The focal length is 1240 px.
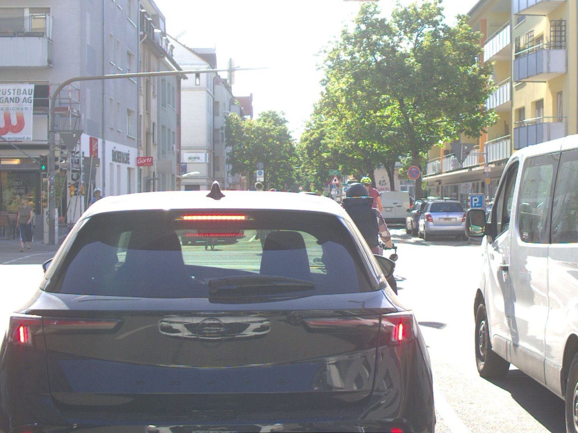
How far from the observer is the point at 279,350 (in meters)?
4.51

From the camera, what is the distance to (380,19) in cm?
5578

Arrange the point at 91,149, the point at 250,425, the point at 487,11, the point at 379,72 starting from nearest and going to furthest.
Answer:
the point at 250,425 < the point at 91,149 < the point at 379,72 < the point at 487,11

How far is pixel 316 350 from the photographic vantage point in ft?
14.9

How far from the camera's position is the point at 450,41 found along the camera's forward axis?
53.1 metres

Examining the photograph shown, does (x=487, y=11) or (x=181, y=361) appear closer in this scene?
(x=181, y=361)

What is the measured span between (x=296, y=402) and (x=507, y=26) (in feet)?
215

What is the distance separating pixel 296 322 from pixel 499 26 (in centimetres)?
6534

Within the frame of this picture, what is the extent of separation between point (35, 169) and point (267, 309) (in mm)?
43159

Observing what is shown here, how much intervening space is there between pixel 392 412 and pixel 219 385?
2.17 ft

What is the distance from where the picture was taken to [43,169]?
4650 centimetres

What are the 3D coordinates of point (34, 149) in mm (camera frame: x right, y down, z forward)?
(-9613, -2526, 46922)

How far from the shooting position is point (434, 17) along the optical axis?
56.6 m

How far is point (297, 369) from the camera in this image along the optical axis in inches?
179

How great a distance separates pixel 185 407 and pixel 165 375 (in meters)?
0.14

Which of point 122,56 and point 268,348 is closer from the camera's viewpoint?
point 268,348

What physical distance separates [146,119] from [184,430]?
5864 centimetres

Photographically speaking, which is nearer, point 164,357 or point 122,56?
point 164,357

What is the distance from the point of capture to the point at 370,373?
15.1 feet

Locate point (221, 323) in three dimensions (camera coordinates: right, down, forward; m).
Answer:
(-0.25, 0.39, 4.54)

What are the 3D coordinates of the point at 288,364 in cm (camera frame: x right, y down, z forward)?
(0, 54, 452)

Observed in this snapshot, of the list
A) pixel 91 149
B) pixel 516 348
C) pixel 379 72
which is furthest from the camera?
pixel 379 72

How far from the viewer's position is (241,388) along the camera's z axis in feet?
14.9
